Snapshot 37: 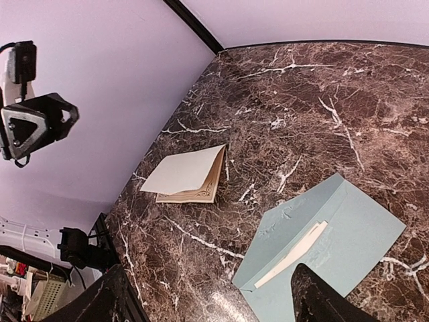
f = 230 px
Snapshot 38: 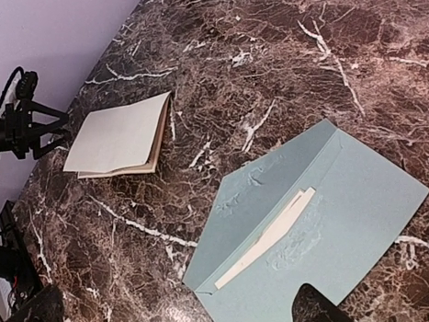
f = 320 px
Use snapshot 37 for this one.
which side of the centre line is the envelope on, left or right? right
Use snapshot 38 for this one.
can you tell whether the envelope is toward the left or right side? right
